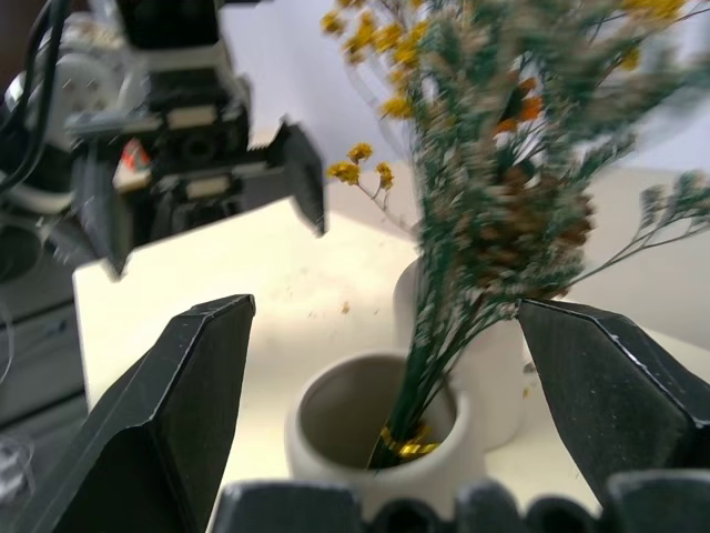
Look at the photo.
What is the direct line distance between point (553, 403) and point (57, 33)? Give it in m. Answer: 0.274 m
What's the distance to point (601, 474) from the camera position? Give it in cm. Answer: 7.4 cm
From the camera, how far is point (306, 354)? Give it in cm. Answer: 39.9 cm
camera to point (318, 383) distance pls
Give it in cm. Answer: 19.9 cm
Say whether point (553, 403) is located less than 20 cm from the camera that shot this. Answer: yes
